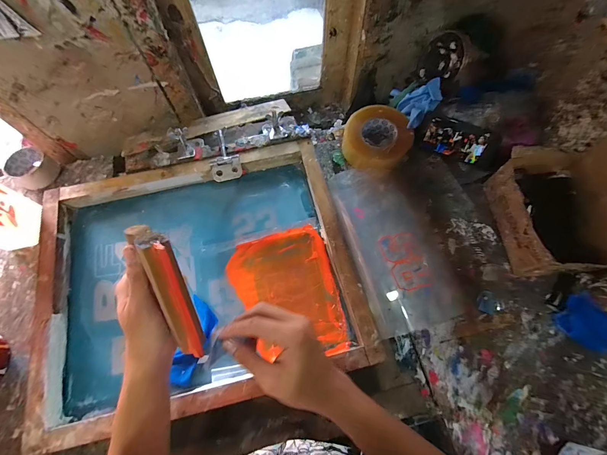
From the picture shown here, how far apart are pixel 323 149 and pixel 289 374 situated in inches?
19.74

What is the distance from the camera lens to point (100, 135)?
2.233 feet

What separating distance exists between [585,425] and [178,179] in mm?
815

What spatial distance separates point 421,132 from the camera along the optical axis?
25.33 inches

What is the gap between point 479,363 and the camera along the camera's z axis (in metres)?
0.484

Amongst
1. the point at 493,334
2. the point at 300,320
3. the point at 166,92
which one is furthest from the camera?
the point at 166,92

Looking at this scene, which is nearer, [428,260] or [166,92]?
[428,260]

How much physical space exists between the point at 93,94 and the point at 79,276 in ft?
1.215

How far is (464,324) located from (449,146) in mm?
364

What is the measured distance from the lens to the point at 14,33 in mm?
473

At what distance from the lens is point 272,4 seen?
1.736 m

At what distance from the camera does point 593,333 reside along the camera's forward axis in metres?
0.473

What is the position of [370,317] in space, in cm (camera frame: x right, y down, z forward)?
(11.0, 15.0, 48.1)

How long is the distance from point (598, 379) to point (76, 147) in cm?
112.8

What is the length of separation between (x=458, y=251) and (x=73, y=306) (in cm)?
73.4

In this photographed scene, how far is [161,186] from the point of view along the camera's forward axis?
607mm

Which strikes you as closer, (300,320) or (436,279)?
(300,320)

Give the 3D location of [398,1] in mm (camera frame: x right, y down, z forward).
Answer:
(192, -458, 586)

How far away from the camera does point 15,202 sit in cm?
54.7

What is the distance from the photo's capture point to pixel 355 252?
529mm

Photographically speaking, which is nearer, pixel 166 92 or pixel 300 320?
pixel 300 320

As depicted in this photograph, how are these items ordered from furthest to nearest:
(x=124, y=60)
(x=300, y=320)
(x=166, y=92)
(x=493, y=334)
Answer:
(x=166, y=92) → (x=124, y=60) → (x=493, y=334) → (x=300, y=320)

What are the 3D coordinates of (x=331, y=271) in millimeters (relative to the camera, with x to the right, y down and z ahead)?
(54, 84, 549)
